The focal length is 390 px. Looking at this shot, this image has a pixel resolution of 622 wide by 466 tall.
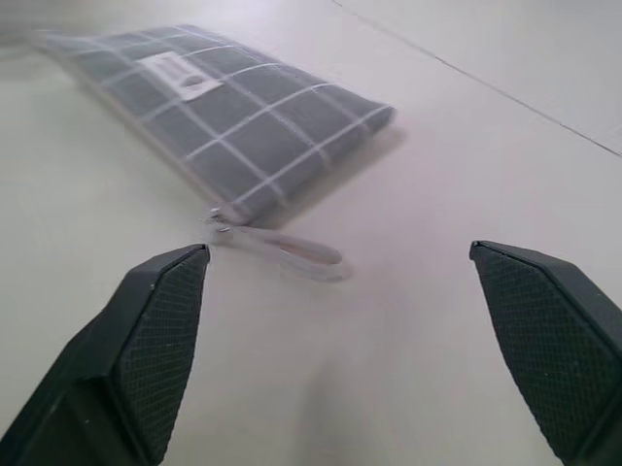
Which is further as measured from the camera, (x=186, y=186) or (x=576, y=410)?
(x=186, y=186)

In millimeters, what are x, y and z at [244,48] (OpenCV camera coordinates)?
(-44, -133, 274)

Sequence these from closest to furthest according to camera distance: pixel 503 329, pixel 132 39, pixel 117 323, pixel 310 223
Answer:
pixel 117 323, pixel 503 329, pixel 310 223, pixel 132 39

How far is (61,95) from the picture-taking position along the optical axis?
0.779 feet

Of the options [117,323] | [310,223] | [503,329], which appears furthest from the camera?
[310,223]

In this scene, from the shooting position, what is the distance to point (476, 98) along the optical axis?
27.6 centimetres

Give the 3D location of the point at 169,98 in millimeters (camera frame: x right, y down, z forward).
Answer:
(-79, -78, 222)

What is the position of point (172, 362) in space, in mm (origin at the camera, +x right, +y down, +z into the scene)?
(-25, 25, 73)

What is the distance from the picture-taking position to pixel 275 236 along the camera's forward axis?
0.171 meters

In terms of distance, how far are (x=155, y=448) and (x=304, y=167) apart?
0.149 meters

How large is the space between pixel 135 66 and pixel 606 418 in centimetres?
27.5

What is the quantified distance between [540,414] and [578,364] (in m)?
0.016

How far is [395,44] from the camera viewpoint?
1.109 ft

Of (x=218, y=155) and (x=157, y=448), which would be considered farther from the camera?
(x=218, y=155)

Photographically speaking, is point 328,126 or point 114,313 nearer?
point 114,313

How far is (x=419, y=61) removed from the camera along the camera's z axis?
0.314 metres

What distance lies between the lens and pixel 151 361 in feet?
0.213

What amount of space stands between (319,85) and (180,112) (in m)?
0.087

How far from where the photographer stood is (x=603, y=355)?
0.190 ft

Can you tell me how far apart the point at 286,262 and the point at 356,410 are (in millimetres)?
63

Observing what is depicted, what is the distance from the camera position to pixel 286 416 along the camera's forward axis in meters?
0.120

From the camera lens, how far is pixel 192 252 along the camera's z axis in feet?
0.304

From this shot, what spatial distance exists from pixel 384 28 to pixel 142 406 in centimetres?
38.8
